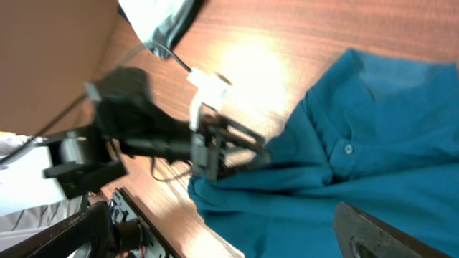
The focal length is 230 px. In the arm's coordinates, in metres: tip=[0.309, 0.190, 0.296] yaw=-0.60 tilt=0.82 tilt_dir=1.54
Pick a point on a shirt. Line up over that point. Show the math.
Shirt: at (374, 178)
Where the gripper would land: (325, 193)
Gap right in the picture ≈ 0.060 m
Gap up in the picture ≈ 0.019 m
Picture right, in the arm's axes = (cos(yaw), sin(yaw)) = (cos(-0.60), sin(-0.60)) = (0.825, -0.565)
Picture up, in the arm's axes = (-sin(yaw), cos(yaw)) = (0.565, 0.825)
Move = gap right × picture right + gap up × picture up = 0.060 × (0.825, -0.565) + 0.019 × (0.565, 0.825) = (0.060, -0.018) m
New position = tip + move = (0.309, 0.190) + (0.060, -0.018) = (0.369, 0.172) m
Distance to move = √(0.060² + (-0.018)²) = 0.063 m
Lined up already (within 0.02 m)? 0.063 ≥ 0.02, so no
